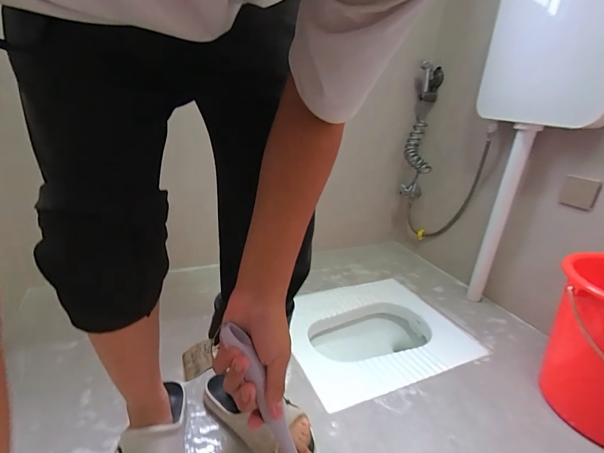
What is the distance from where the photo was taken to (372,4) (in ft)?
0.808

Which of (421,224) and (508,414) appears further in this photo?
(421,224)

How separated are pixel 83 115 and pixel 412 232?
58.56 inches

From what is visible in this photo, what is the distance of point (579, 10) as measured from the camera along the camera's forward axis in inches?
35.95

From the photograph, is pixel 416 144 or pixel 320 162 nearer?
pixel 320 162

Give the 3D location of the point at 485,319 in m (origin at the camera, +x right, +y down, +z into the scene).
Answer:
(0.669, 0.338, 1.203)

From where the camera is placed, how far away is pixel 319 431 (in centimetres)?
72.6

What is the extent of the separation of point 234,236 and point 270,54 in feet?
1.070

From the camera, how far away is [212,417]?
735 mm

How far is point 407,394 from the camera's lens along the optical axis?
0.846 meters

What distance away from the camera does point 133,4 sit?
0.736ft

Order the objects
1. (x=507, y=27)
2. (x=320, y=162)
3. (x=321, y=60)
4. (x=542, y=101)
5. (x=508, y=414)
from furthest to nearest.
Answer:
1. (x=507, y=27)
2. (x=542, y=101)
3. (x=508, y=414)
4. (x=320, y=162)
5. (x=321, y=60)

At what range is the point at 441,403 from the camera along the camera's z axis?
0.845 meters

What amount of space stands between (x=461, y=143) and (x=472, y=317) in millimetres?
676

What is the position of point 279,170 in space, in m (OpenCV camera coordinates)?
(-0.027, -0.067, 0.396)

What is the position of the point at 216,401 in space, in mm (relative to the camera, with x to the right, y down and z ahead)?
(-187, 385, 724)

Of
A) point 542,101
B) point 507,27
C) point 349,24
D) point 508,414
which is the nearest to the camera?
point 349,24

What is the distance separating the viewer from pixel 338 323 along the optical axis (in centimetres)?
131.3

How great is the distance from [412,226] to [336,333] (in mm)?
691

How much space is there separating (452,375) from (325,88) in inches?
36.56

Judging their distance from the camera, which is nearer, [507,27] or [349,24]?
[349,24]

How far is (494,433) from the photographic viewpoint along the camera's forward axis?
0.769 m

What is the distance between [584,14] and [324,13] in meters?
1.058
